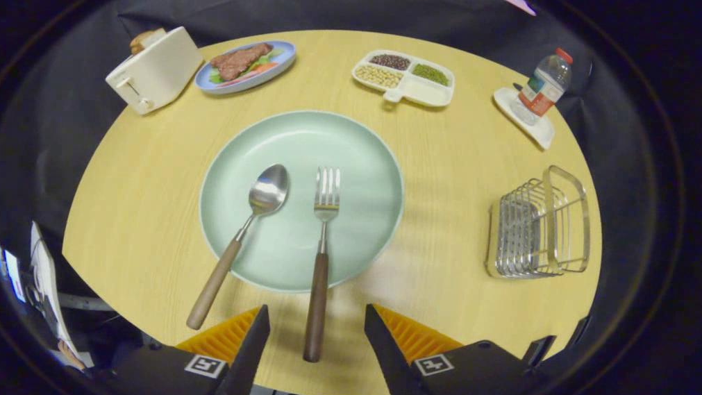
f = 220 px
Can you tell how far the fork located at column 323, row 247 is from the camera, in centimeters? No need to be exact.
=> 20 cm
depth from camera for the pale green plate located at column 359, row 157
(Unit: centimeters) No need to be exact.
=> 24 cm
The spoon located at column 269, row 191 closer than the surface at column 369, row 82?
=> yep
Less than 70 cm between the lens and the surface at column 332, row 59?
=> yep
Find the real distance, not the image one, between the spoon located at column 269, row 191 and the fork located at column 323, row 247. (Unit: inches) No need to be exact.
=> 3 in
